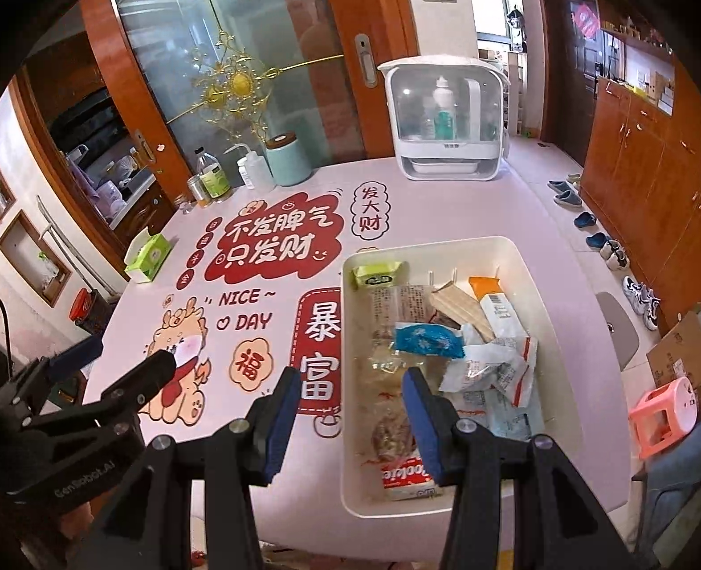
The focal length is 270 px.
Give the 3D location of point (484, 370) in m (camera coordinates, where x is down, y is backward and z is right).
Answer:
(0.085, -0.243, 0.137)

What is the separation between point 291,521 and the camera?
0.235 meters

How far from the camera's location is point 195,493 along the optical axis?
263 mm

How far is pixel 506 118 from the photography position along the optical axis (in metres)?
2.246

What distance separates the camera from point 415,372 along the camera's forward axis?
0.378 feet

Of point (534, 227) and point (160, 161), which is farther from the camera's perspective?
point (160, 161)

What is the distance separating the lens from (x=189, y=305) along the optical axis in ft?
1.672

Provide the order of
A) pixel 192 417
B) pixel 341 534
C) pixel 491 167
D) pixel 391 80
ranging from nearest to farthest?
1. pixel 341 534
2. pixel 192 417
3. pixel 391 80
4. pixel 491 167

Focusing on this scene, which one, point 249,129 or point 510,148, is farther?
point 510,148

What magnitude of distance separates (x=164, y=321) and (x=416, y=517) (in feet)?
1.961

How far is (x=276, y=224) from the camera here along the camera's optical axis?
0.617 metres

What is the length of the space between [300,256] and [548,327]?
17.22 inches

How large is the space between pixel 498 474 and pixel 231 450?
78 millimetres

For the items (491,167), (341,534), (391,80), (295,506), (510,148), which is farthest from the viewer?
(510,148)

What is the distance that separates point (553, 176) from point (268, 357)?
2.578 meters

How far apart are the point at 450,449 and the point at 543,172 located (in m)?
2.620

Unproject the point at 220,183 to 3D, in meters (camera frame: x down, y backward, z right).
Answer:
(-0.322, -0.742, -0.405)

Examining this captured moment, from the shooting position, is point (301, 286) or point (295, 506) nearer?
point (295, 506)

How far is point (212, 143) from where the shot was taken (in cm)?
73.2

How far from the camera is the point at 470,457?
0.062 meters

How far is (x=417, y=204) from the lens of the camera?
556 mm

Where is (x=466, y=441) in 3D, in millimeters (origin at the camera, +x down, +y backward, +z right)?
(48, -69, 36)

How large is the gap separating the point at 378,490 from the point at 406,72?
704 mm
